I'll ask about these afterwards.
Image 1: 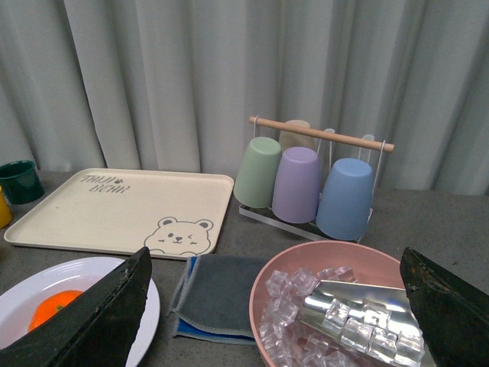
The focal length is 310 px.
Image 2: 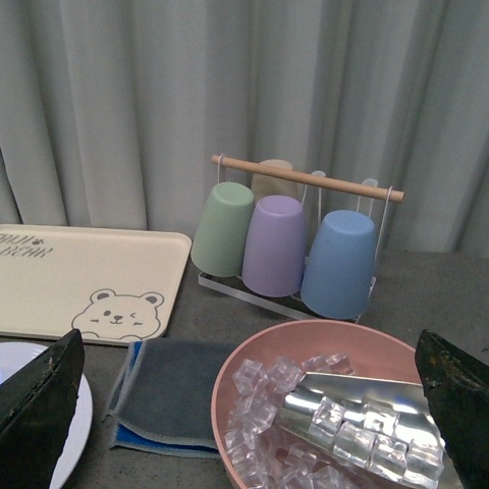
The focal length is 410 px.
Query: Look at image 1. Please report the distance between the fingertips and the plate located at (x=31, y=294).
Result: roughly 44.2 centimeters
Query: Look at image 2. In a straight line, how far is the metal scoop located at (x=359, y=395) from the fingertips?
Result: The gap is 26.2 centimeters.
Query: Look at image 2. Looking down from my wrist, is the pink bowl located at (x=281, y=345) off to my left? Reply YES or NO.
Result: NO.
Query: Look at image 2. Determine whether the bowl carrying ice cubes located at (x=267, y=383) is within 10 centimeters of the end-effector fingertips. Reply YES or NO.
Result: NO.
